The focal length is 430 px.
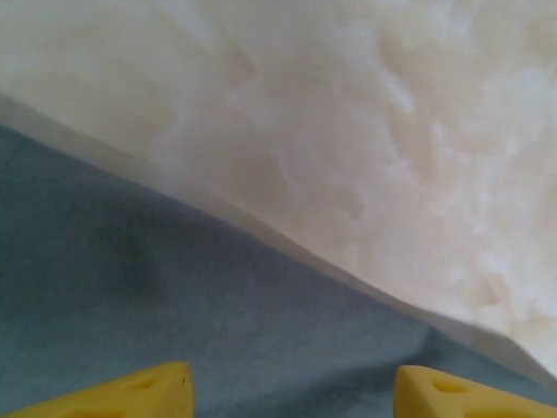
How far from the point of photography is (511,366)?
0.16m

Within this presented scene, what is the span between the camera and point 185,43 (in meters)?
0.12

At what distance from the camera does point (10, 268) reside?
0.359ft

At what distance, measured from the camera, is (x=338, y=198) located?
0.441 feet

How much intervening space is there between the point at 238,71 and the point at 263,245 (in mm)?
51

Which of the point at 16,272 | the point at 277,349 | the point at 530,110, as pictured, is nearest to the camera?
the point at 16,272

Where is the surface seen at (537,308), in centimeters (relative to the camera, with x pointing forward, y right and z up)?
(16.3, 10.3, -4.0)

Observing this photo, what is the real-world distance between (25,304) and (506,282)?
160 millimetres

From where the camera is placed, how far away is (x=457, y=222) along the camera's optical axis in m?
0.15

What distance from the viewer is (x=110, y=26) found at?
113mm

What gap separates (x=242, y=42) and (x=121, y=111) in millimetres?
39

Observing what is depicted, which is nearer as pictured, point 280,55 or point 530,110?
point 280,55

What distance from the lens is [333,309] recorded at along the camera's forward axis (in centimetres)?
13.7

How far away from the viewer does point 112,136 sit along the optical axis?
114mm

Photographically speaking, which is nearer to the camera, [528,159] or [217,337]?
[217,337]

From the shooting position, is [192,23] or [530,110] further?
[530,110]

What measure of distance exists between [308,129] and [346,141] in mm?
13

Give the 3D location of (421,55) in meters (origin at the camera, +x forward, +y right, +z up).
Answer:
(0.139, 0.047, 0.050)

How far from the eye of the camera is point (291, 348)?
0.438 feet

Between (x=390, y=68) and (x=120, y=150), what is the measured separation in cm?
8.6

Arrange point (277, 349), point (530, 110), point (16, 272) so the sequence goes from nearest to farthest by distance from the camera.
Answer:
1. point (16, 272)
2. point (277, 349)
3. point (530, 110)

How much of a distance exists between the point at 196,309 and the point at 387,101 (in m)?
0.09

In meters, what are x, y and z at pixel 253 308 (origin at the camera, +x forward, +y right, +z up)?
(0.129, -0.008, -0.031)
